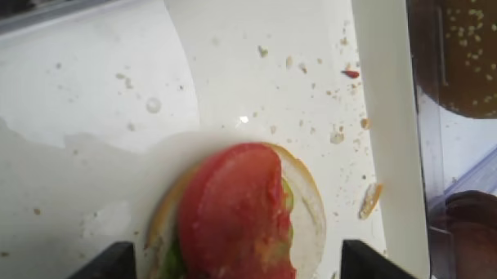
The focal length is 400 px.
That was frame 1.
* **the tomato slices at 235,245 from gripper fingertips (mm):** 29
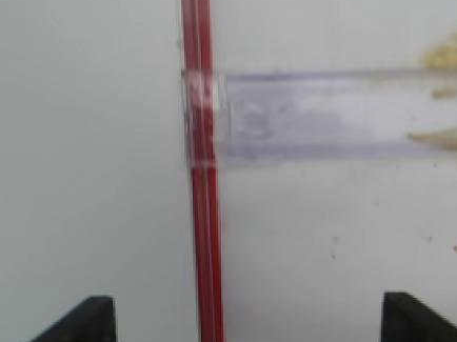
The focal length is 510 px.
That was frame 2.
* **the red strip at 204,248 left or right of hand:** left
